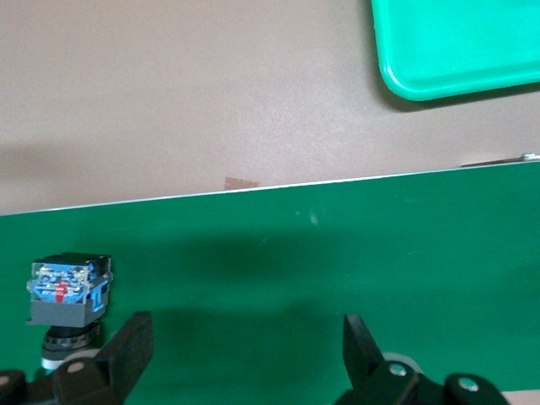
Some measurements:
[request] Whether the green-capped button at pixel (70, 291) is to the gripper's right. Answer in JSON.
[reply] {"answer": false}
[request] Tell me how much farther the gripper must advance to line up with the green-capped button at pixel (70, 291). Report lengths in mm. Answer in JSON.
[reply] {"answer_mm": 28}
